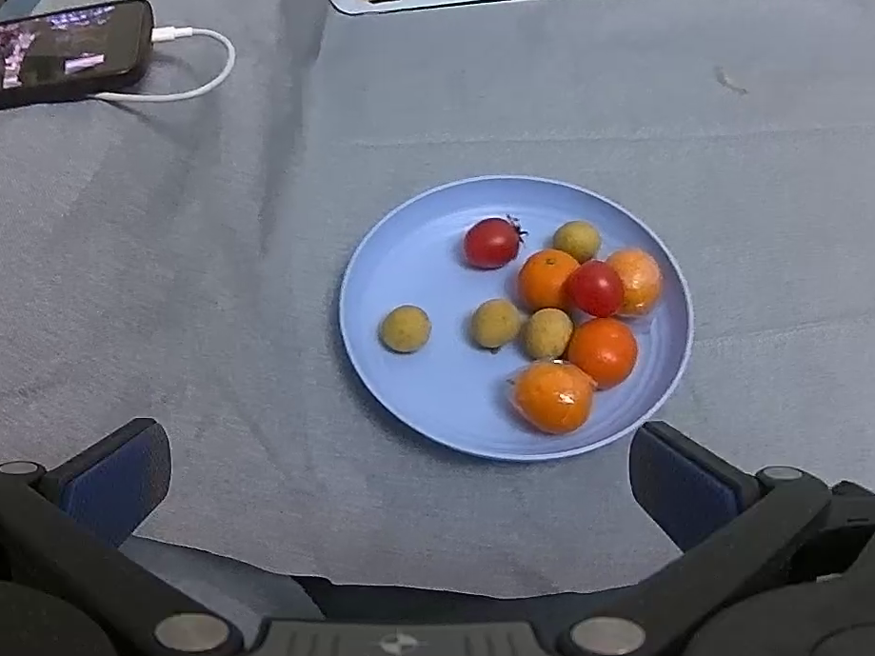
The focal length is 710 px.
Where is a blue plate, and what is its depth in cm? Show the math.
Pixel: (387, 382)
Edges: (341, 286), (689, 351)
Size in the image = √((689 - 341)² + (351 - 286)²) = 354 px
Actual size ≈ 19.6 cm
Depth = focal length · actual size / size in the image = 710 · 19.6 / 354 = 39.3 cm
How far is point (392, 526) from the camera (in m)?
0.33
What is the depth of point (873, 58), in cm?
55.2
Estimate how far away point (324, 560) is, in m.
0.29
